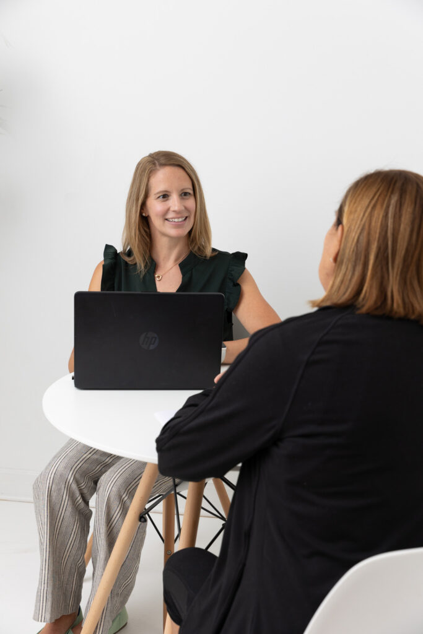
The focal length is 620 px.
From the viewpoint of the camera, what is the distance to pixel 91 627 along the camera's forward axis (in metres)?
1.61

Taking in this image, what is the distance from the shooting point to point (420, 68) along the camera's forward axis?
2.27m

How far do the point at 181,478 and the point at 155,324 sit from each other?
571mm

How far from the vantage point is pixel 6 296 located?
8.98ft

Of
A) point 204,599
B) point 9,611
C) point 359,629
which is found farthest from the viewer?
point 9,611

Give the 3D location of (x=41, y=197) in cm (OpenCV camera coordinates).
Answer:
(-73, -51, 264)

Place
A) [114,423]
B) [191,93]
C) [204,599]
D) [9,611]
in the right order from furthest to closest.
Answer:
1. [191,93]
2. [9,611]
3. [114,423]
4. [204,599]

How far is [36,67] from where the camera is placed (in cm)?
257

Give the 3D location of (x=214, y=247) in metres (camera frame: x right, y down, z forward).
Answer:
(0.01, -0.28, 2.47)

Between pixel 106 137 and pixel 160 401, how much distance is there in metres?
1.41

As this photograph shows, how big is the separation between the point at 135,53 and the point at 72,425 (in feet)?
5.56

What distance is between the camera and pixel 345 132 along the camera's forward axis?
91.9 inches

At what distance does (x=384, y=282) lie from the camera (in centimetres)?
89

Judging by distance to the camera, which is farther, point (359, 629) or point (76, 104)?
point (76, 104)

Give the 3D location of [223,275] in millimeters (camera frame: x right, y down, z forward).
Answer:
(43, -146, 2154)

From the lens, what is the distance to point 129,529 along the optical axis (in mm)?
1482

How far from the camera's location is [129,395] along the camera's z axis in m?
1.59

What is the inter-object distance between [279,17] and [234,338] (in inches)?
48.2

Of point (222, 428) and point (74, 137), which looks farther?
point (74, 137)

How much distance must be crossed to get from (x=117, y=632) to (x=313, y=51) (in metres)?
2.15

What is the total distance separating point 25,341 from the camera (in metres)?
2.77

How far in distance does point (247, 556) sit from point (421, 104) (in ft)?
6.19

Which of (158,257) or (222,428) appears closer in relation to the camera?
(222,428)
